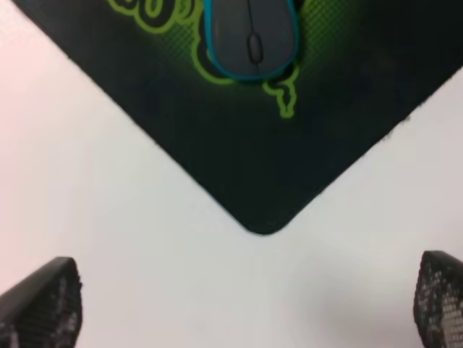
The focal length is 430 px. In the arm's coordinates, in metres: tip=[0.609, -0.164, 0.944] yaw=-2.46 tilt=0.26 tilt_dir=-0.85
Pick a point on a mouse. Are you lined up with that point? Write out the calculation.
Mouse: pixel (251, 34)
Where the gripper would land: (239, 188)
Error right in the picture: about 0.007 m
Error up in the picture: about 0.096 m
Picture right, in the arm's axes = (cos(yaw), sin(yaw)) = (cos(-2.46), sin(-2.46)) = (-0.777, -0.630)
Picture up, in the arm's axes = (-sin(yaw), cos(yaw)) = (0.630, -0.777)
Move = error right * picture right + error up * picture up = 0.007 * (-0.777, -0.630) + 0.096 * (0.630, -0.777) = (0.055, -0.079) m
New position = tip + move = (0.609, -0.164) + (0.055, -0.079) = (0.664, -0.243) m
Length of the move = sqrt(0.055^2 + (-0.079)^2) = 0.096 m
Lined up (within 0.02 m)? 0.096 >= 0.02, so no
